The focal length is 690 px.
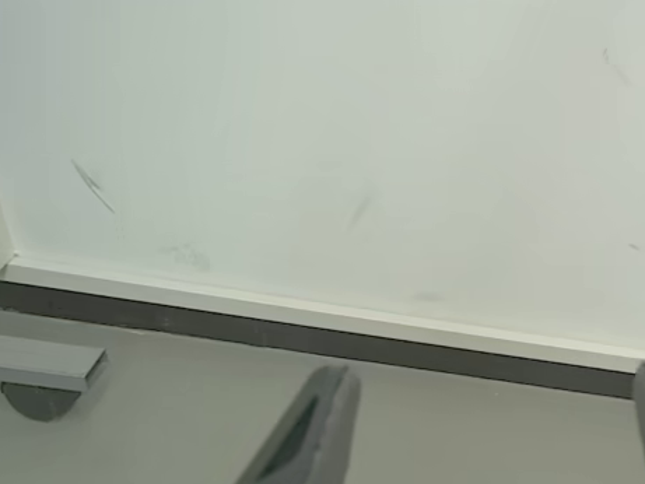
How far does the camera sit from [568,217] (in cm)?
64.8

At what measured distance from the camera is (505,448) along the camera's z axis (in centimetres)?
68.0

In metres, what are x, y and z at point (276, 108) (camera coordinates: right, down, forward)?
(-0.038, -0.121, 0.671)

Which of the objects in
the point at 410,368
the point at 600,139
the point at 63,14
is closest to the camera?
the point at 600,139

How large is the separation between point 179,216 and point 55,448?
25.6 centimetres

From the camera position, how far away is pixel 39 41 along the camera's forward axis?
69.8 centimetres

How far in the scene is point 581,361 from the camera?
716mm

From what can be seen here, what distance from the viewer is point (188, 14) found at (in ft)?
2.123

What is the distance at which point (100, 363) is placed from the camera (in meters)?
0.695

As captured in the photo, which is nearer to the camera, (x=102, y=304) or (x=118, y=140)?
(x=118, y=140)

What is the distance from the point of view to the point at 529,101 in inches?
23.67

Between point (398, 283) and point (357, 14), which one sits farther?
point (398, 283)

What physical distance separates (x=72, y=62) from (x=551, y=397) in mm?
586

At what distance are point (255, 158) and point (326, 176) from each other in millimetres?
69

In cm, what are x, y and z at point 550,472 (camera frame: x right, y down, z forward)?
(23.0, 23.5, 65.1)

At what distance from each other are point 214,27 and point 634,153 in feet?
1.267

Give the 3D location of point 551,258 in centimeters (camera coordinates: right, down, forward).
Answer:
(23.3, 1.4, 67.5)

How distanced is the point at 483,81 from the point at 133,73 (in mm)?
317

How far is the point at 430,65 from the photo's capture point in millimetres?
611

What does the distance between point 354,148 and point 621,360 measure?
366 millimetres

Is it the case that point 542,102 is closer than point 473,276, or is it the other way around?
point 542,102

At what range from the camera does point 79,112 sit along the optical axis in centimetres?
72.5

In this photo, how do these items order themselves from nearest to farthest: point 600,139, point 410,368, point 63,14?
point 600,139 → point 63,14 → point 410,368
